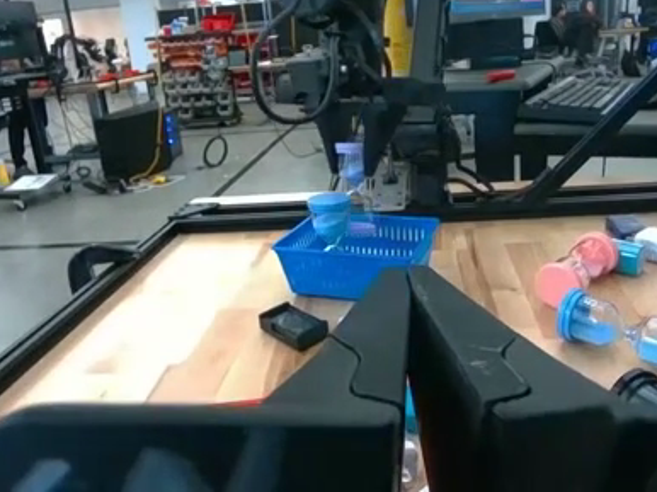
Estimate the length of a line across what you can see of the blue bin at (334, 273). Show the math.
Actual span ≈ 15.0 cm
Edge pixels: (279, 257), (428, 257)
Span in pixels = 428 - 279 = 149 px
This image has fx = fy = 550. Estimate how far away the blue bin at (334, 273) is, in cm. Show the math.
Depth = focal length × actual span / span in pixels = 550 × 15.0 / 149 = 55.4 cm
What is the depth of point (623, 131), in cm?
94.6
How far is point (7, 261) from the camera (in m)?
3.056
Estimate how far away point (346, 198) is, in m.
0.567
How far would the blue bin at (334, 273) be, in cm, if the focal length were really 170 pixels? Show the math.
Depth = focal length × actual span / span in pixels = 170 × 15.0 / 149 = 17.1 cm
